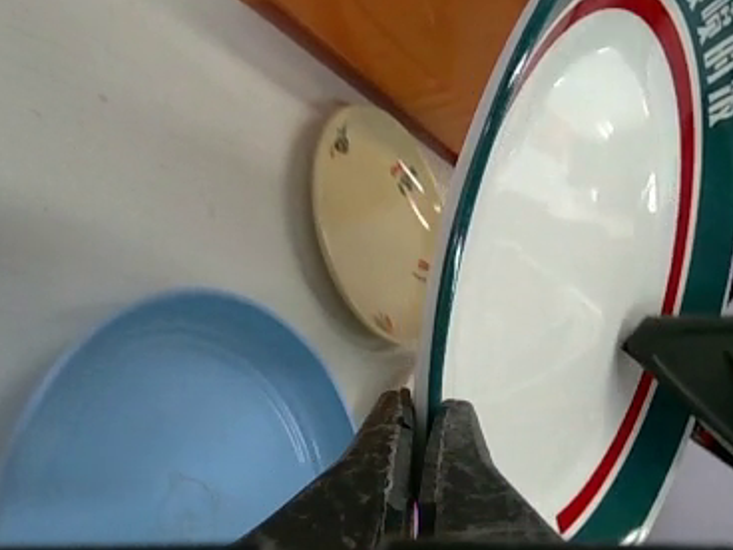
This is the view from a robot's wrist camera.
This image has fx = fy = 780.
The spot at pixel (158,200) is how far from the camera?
Around 362 mm.
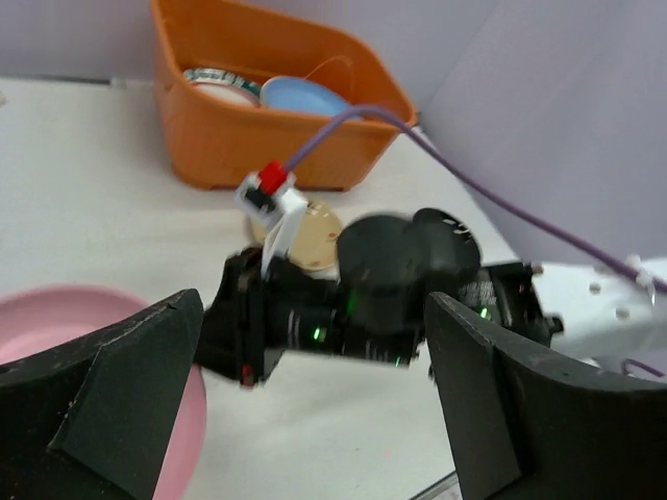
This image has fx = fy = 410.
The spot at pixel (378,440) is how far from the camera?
Around 482 mm.
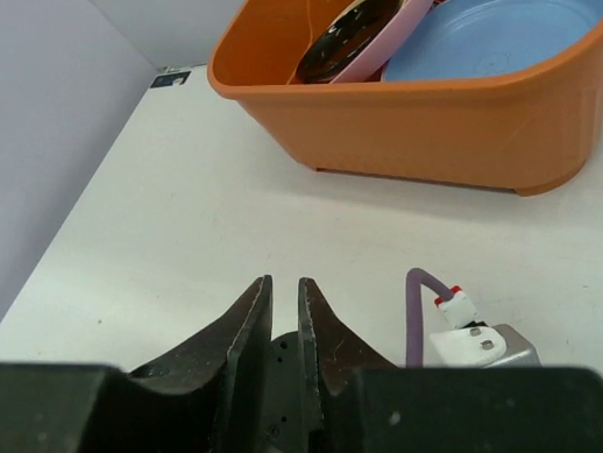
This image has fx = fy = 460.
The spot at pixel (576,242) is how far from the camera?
Around 378 mm.
